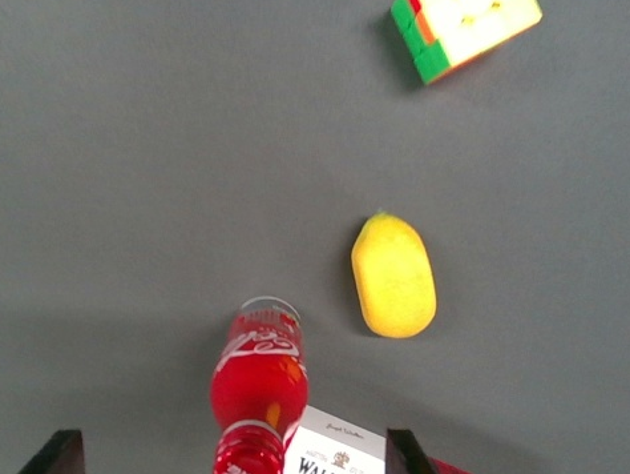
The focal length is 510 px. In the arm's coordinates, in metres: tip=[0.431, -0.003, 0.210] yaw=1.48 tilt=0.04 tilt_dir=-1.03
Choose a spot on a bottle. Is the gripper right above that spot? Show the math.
Bottle: at (259, 382)
Spot straight below the gripper: (259, 290)
Gap right in the picture ≈ 0.006 m
Gap up in the picture ≈ -0.018 m
Picture right, in the arm's axes = (cos(yaw), sin(yaw)) = (cos(1.48), sin(1.48)) = (0.091, 0.996)
Picture up, in the arm's axes = (-sin(yaw), cos(yaw)) = (-0.996, 0.091)
Move = gap right · picture right + gap up · picture up = 0.006 · (0.091, 0.996) + (-0.018) · (-0.996, 0.091) = (0.018, 0.004) m
Goal = tip + move = (0.431, -0.003) + (0.018, 0.004) = (0.449, 0.001) m
Length of the move = √(0.018² + 0.004²) = 0.018 m
Lined up (within 0.02 m)? 0.018 < 0.02, so yes
